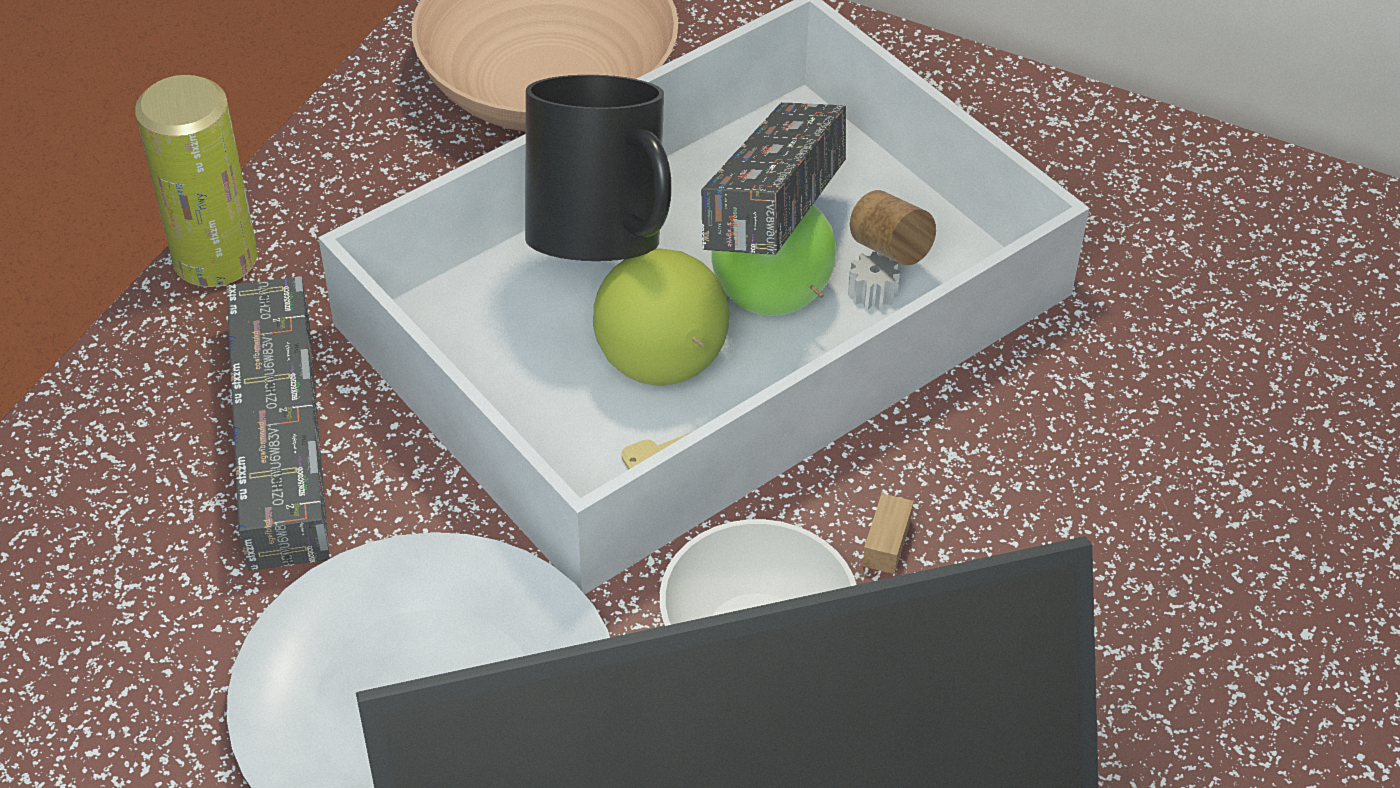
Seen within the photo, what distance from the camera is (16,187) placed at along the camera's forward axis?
258.9cm

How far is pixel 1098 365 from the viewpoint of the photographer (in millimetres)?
1307

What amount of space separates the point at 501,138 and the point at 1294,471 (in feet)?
1.829

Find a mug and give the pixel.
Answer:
(595, 167)

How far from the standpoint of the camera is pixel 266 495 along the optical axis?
46.66 inches

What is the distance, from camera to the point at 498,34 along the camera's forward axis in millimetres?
1491

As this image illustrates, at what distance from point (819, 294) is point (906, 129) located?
0.169 metres

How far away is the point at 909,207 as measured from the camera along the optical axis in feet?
4.289

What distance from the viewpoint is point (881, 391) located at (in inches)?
49.80

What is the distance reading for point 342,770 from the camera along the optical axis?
3.641 ft

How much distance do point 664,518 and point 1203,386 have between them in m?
0.348

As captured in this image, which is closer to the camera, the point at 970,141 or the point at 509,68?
the point at 970,141

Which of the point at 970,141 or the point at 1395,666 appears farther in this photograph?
the point at 970,141

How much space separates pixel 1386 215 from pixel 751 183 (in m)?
0.467

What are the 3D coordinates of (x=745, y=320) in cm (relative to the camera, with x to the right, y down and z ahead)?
(2.8, -4.5, 132.4)

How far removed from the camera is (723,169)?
1.215 metres

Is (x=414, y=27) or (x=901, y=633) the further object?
(x=414, y=27)

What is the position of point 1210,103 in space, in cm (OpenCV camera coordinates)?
(36.8, -20.9, 154.4)

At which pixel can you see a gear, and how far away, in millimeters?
(873, 280), 1319 millimeters
